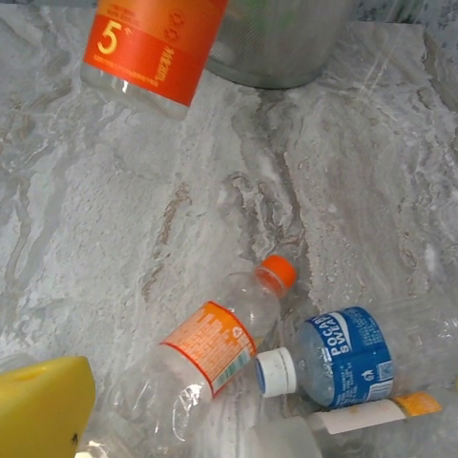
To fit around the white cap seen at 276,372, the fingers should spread 3 cm.
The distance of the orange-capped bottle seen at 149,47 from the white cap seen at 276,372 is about 21 cm.
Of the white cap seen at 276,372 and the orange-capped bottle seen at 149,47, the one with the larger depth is the white cap.
